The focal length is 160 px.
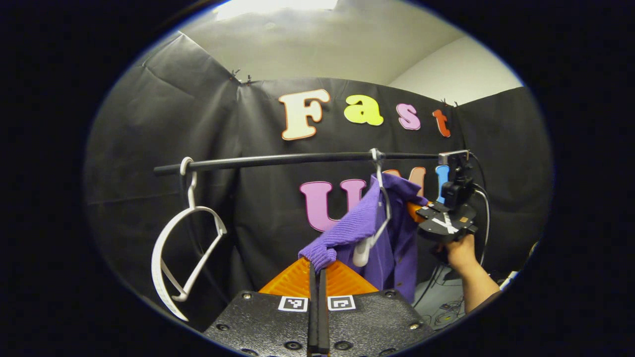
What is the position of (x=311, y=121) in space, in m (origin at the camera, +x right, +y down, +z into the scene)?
(-0.026, -0.332, 0.731)

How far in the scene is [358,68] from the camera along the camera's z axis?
1.46m

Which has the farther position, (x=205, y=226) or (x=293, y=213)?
(x=293, y=213)

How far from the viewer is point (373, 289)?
7.6cm

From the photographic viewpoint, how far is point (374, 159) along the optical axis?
30.0 centimetres

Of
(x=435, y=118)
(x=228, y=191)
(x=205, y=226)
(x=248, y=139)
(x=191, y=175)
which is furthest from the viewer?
(x=435, y=118)

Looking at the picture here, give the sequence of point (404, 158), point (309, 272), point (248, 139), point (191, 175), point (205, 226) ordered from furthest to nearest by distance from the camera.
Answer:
point (248, 139) → point (205, 226) → point (404, 158) → point (191, 175) → point (309, 272)

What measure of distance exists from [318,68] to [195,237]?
2080 millimetres

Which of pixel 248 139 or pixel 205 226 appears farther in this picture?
pixel 248 139

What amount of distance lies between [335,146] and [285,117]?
29.4 cm

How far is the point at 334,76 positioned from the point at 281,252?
7.202 feet

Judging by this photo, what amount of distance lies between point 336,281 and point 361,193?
68.5cm

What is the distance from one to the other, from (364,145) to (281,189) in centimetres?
47.1

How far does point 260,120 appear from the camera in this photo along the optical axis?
704mm

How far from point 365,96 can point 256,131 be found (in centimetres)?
65.2

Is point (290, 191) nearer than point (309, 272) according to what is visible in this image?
No

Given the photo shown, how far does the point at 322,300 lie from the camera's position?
0.07 m

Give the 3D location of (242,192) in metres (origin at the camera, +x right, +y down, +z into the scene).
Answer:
(-0.337, 0.061, 0.667)

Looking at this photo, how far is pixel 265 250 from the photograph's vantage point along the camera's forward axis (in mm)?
659

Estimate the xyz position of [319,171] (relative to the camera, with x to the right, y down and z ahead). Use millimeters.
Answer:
(12, -48, 725)

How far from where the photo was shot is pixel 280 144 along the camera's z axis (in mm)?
708

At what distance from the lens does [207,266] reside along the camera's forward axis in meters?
0.39

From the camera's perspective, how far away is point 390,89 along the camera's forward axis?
816 millimetres
